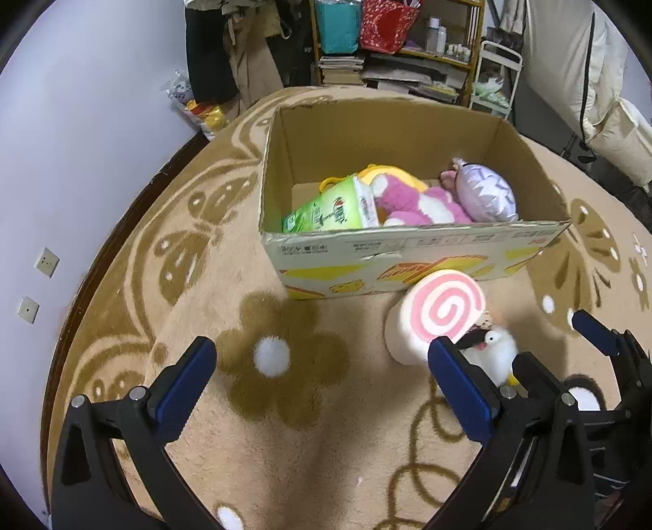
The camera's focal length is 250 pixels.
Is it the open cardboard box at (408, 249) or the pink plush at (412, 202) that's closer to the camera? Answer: the open cardboard box
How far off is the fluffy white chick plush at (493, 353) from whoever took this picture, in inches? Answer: about 6.2 in
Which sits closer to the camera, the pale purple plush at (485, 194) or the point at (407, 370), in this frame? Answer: the pale purple plush at (485, 194)
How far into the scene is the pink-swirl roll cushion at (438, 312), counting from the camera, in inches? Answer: about 6.4 in
